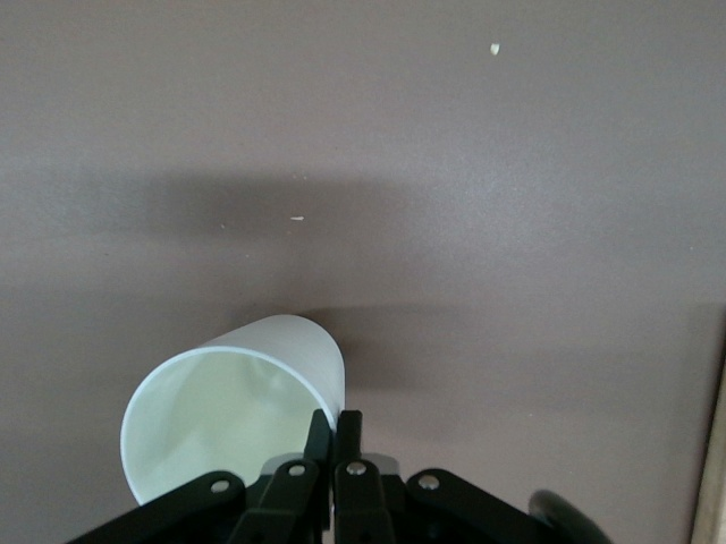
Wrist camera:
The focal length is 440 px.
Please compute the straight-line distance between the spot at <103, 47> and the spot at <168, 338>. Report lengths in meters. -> around 0.149m
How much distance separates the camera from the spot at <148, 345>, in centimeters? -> around 23.4cm
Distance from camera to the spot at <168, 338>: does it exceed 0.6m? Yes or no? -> no
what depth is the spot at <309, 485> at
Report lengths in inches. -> around 4.4in
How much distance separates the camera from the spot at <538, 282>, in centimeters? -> around 22.3cm
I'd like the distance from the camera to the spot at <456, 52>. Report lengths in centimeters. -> around 20.8cm
